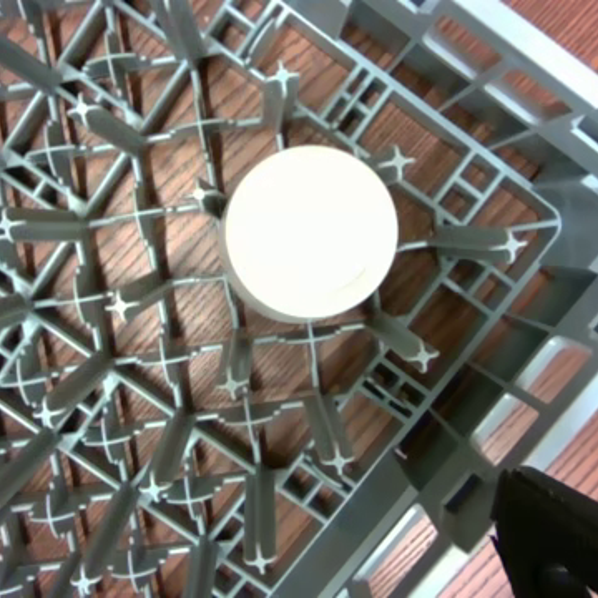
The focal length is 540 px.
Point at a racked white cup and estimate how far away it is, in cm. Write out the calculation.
Position in the image: (308, 231)
Edges: (225, 260), (394, 204)
Size in the image = sqrt((394 - 225)^2 + (260 - 204)^2) = 178 px
Physical size: about 5.7 cm
Distance = focal length * physical size / size in the image = 540 * 5.7 / 178 = 17.3 cm
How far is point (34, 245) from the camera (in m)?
0.289
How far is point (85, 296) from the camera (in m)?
0.286
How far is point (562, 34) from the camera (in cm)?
27.5
